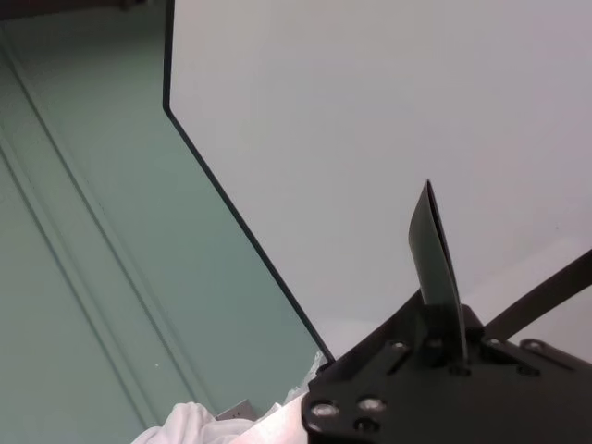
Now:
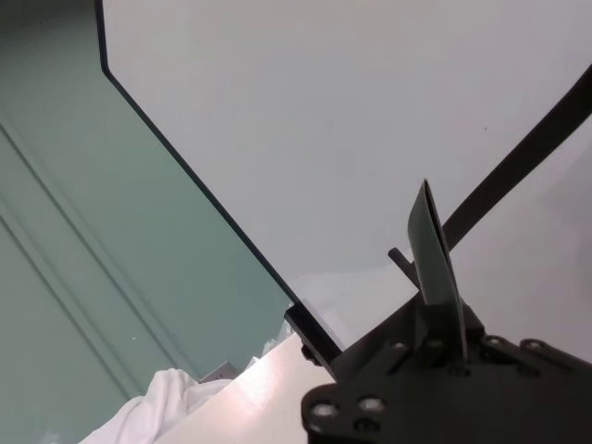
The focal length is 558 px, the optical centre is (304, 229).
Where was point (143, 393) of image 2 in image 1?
[160, 423]
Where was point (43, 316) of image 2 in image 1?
[72, 334]
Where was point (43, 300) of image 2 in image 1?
[73, 317]
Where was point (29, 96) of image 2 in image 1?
[84, 118]
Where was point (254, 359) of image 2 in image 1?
[277, 405]
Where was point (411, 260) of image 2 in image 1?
hidden
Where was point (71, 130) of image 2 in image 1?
[120, 154]
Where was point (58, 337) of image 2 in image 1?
[83, 356]
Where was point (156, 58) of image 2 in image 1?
[218, 105]
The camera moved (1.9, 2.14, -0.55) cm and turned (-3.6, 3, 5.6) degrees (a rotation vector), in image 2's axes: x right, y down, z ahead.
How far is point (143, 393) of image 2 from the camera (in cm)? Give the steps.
In image 1: (160, 423)
Lens distortion: small
Corrected for the turn = (160, 423) rotated by (3.6, -3, -5.6) degrees = (150, 401)
Disparity in y = 401 − 393 = 8 px, too small to triangulate
Estimated depth ≈ 173.2 cm
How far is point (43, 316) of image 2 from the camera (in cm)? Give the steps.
In image 1: (72, 334)
Lens distortion: small
Corrected for the turn = (72, 334) rotated by (3.6, -3, -5.6) degrees = (50, 324)
Disparity in y = 324 − 316 = 8 px, too small to triangulate
Estimated depth ≈ 172.7 cm
